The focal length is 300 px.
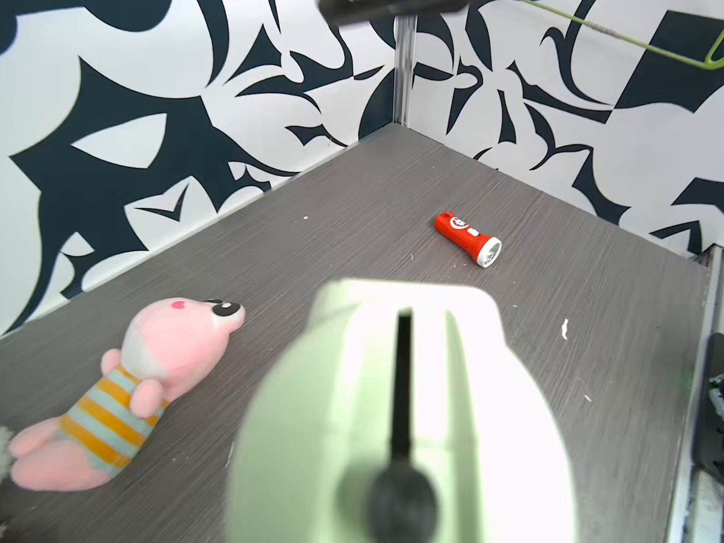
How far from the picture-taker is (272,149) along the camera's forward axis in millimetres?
625

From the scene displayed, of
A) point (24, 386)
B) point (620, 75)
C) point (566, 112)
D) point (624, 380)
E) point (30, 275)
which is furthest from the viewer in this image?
point (566, 112)

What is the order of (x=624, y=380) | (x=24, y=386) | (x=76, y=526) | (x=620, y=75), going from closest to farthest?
(x=76, y=526) → (x=624, y=380) → (x=24, y=386) → (x=620, y=75)

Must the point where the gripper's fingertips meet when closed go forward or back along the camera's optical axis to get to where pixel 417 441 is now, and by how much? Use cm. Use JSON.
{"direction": "back", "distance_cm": 4.2}

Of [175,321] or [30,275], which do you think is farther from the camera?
[30,275]

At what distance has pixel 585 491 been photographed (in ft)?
1.012

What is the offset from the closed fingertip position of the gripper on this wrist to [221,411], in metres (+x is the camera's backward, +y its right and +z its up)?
(-0.278, -0.171, -0.105)

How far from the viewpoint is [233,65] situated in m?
0.498

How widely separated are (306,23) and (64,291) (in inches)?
22.22

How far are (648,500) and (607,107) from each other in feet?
1.903

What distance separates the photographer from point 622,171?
0.557 metres

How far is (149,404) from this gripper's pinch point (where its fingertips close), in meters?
0.310

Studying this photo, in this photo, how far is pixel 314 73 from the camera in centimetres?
61.2

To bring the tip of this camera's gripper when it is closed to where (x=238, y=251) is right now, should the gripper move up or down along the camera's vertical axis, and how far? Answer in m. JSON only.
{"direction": "up", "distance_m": 0.080}

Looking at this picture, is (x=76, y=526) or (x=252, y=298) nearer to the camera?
(x=76, y=526)

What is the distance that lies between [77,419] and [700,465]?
636 mm

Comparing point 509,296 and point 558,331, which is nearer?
point 558,331

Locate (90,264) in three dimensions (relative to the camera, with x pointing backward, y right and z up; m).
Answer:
(-0.489, -0.404, 0.011)

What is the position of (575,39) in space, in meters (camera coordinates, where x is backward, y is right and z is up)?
(-0.506, 0.385, 0.394)

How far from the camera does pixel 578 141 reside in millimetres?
587

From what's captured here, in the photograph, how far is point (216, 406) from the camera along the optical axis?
378 mm

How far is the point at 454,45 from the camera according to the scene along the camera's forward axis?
2.185 feet

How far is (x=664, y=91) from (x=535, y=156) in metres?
0.233

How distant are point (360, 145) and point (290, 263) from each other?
38.0cm

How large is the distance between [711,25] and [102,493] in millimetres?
935

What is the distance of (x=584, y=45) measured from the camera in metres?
0.501

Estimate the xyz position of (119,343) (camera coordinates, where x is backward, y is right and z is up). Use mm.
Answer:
(-434, -320, -88)
